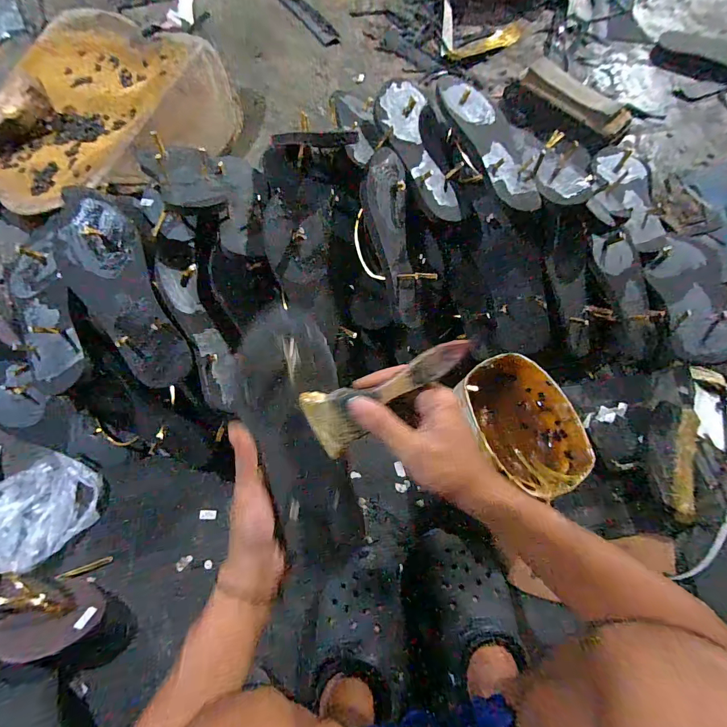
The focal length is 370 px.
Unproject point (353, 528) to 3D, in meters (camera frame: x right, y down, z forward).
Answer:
(-0.009, 0.146, 0.330)

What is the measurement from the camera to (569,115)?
74.5 centimetres

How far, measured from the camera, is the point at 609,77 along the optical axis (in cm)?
80.3

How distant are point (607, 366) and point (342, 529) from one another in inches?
19.29

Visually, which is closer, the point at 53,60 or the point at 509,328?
the point at 509,328

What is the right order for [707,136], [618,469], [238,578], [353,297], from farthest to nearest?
[707,136] > [618,469] > [353,297] > [238,578]

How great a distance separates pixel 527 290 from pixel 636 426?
0.266m

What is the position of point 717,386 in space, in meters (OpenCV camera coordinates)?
(0.587, 0.038, 0.619)

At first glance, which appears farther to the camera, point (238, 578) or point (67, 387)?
point (67, 387)

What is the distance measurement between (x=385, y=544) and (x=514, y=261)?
1.356 ft

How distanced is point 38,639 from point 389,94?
0.851 m

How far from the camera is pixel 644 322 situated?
1.875ft

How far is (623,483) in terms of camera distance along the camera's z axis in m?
0.553

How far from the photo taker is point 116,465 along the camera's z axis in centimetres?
56.1

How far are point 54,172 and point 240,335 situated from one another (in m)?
0.550

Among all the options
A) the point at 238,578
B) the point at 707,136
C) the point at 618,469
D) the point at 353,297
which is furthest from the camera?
the point at 707,136

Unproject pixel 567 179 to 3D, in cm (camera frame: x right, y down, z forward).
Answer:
(27.7, -25.0, 50.6)

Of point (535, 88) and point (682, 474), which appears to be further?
point (535, 88)

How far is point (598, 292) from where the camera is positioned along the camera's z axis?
0.566 m

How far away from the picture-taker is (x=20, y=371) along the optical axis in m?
0.550

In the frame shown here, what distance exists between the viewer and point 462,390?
1.721ft

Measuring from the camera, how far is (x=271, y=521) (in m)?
0.326

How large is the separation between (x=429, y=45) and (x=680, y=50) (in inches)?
21.07
